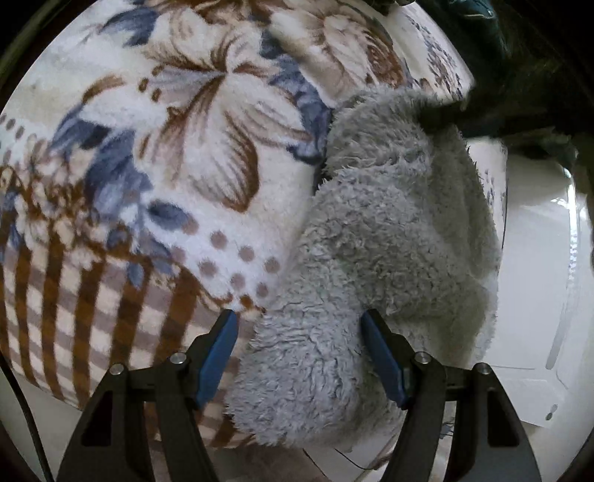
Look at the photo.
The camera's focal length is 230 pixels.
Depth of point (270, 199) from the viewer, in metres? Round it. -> 0.15 m.
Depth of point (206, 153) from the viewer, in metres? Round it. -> 0.12 m.
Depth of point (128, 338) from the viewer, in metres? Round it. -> 0.10 m.
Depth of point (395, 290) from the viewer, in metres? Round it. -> 0.12 m.
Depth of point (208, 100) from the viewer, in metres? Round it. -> 0.11 m.
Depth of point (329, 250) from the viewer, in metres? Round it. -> 0.12 m.
